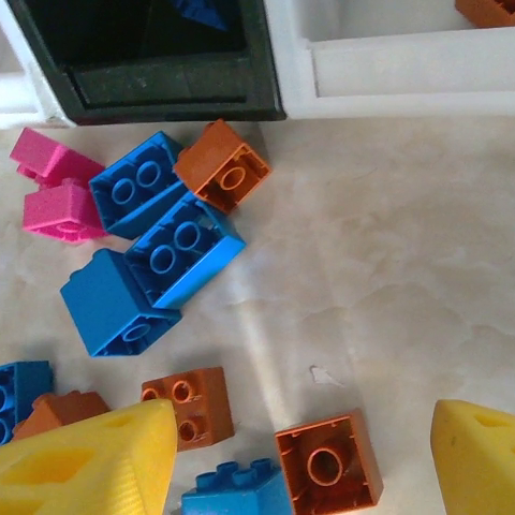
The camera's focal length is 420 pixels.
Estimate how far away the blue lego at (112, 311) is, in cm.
19.8
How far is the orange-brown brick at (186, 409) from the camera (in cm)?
17.4
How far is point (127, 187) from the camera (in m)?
0.212
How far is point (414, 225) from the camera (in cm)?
18.1
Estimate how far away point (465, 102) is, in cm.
15.2
